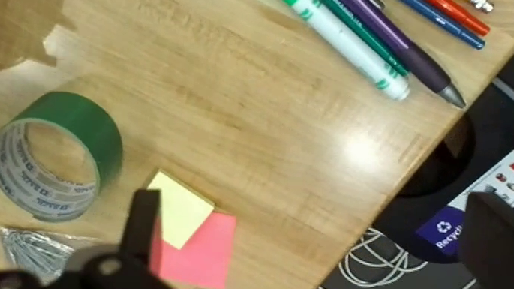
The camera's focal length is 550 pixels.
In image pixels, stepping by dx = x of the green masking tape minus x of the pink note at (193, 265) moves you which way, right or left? left
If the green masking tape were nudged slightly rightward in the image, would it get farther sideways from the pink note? no
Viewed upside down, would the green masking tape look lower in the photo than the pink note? yes
